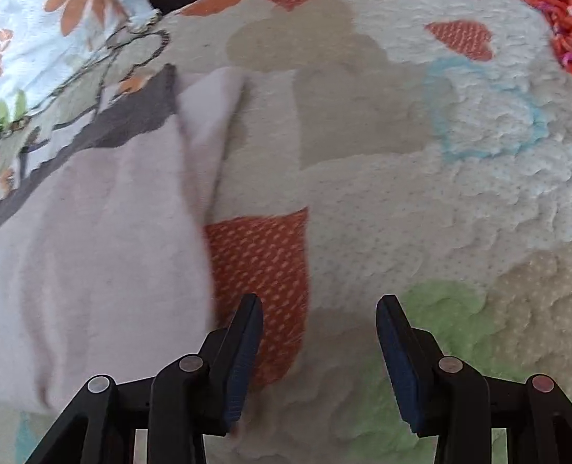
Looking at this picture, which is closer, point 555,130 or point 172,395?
point 172,395

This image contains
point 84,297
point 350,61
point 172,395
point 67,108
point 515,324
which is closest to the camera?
point 172,395

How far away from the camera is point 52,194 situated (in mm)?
182

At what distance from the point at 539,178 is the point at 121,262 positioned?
23.7 cm

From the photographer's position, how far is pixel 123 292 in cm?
14.6

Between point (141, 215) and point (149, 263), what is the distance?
0.030m

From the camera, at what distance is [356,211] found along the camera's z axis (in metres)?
0.167

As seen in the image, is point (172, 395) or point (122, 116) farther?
point (122, 116)

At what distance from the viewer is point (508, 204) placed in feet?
0.473

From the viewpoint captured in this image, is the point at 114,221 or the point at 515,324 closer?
the point at 515,324

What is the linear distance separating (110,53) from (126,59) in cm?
6.0

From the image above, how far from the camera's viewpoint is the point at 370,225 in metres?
0.161

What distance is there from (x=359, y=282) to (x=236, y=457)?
0.341 feet

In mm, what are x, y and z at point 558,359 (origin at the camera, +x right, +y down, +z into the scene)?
(125, 63, 102)

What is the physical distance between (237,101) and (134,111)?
83mm

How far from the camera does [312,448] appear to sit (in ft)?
0.383

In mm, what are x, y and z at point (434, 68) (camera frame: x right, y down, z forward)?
(105, -118, 194)

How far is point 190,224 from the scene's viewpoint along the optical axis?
152 millimetres

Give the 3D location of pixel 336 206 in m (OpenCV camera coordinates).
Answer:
(0.027, -0.014, 0.171)

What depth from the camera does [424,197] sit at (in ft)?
0.525

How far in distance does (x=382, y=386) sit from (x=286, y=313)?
2.23 inches

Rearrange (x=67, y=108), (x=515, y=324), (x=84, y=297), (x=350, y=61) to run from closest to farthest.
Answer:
(x=515, y=324)
(x=84, y=297)
(x=350, y=61)
(x=67, y=108)

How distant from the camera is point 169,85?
8.51 inches
